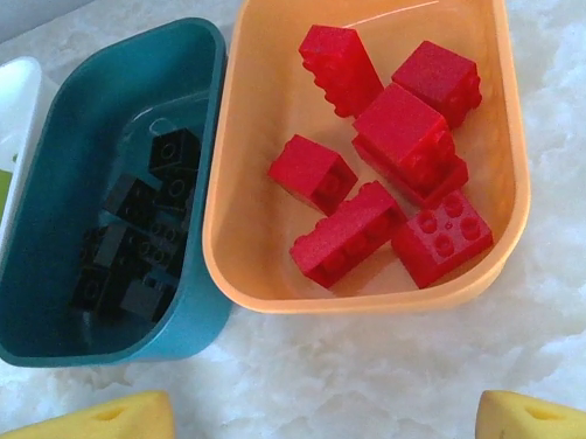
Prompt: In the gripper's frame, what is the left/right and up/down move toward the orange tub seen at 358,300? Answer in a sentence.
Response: You'd move 0.016 m right and 0.037 m down.

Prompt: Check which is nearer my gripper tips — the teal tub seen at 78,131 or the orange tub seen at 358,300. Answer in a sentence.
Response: The closer one is the orange tub.

